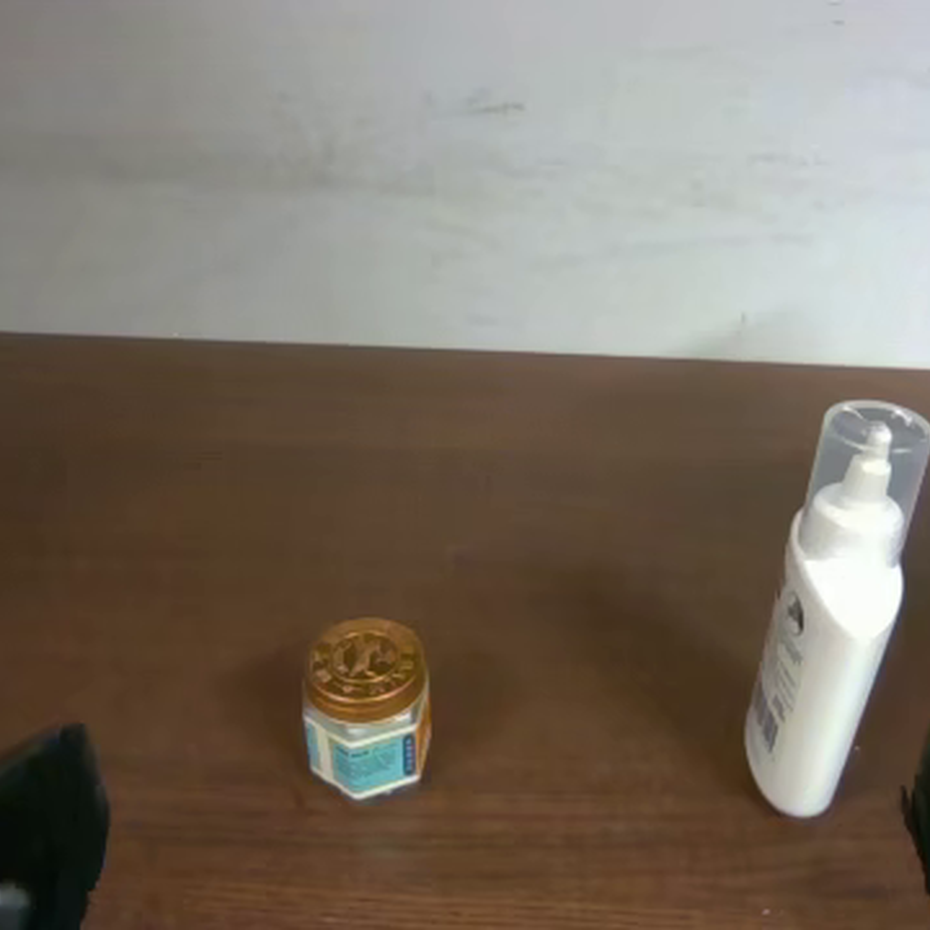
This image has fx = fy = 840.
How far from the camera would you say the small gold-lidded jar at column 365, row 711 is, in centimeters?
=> 26.4 centimeters
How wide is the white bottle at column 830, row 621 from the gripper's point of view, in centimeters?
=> 3.4 centimeters
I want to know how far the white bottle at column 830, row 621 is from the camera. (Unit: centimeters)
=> 23.8 centimeters
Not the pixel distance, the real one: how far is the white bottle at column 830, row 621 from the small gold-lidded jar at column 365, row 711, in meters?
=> 0.143 meters
